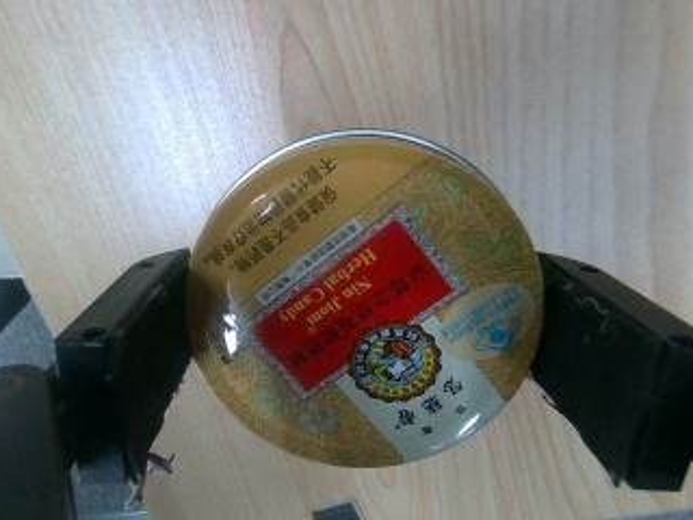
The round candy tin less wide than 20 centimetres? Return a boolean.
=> true
